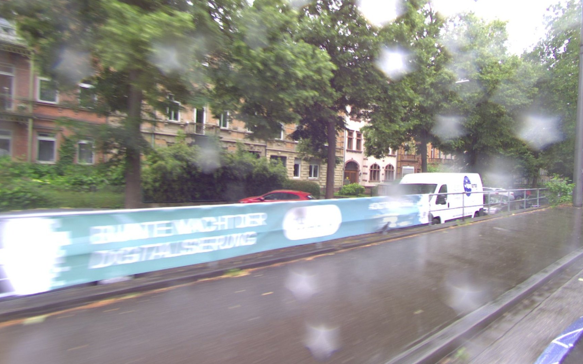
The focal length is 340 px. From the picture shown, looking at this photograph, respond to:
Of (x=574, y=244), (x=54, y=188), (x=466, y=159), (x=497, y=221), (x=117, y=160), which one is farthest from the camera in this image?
(x=466, y=159)

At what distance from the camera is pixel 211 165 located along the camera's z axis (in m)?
20.5

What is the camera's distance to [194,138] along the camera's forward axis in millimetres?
26792

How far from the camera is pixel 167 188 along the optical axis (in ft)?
61.0

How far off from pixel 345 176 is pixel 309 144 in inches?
694

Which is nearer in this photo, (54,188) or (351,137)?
(54,188)

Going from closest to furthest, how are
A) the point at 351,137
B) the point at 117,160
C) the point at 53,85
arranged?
the point at 117,160
the point at 53,85
the point at 351,137

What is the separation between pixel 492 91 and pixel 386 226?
902 inches

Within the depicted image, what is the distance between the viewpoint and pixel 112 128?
417 inches

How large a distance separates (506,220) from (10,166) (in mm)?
20003

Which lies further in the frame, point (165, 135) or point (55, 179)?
point (165, 135)

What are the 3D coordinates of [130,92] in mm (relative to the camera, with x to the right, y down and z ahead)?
(-5544, -2968, 11598)

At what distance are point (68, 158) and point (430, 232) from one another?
22.1 meters

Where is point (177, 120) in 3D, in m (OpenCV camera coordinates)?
(-8.79, -4.55, 25.86)

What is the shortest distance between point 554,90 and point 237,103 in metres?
26.8

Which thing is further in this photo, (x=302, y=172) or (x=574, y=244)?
(x=302, y=172)

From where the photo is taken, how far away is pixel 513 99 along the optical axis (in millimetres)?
22771

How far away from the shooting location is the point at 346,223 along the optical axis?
625cm

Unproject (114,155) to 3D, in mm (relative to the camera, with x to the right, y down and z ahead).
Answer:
(-5906, -840, 11284)

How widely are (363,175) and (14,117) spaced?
1336 inches

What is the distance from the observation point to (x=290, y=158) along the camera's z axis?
3398 cm

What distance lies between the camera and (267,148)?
31708 mm

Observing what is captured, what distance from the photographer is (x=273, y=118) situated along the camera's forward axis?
37.9 ft
